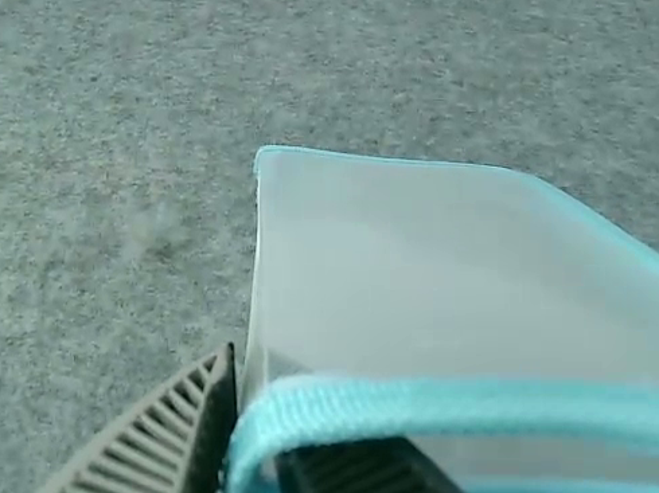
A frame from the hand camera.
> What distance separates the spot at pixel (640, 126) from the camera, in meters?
Somewhere near 0.293 m.
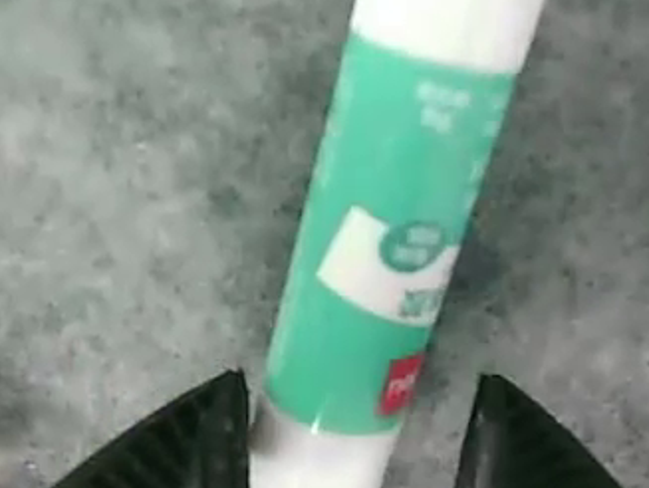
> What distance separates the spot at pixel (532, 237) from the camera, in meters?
Somewhere near 0.120 m.
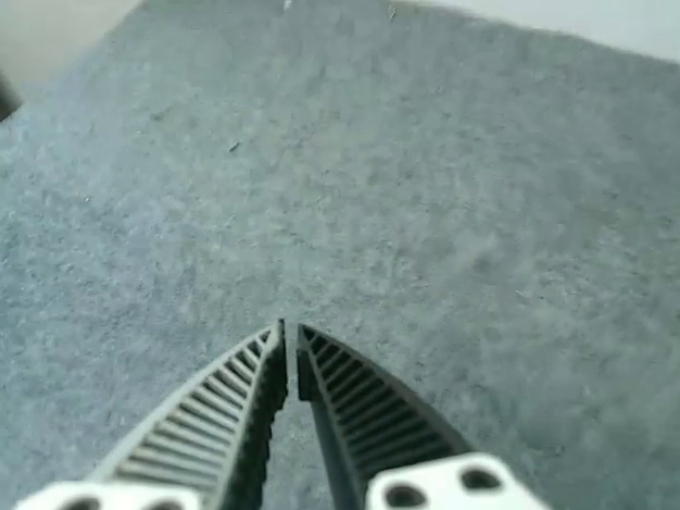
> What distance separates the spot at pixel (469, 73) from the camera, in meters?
Somewhere near 0.341 m.
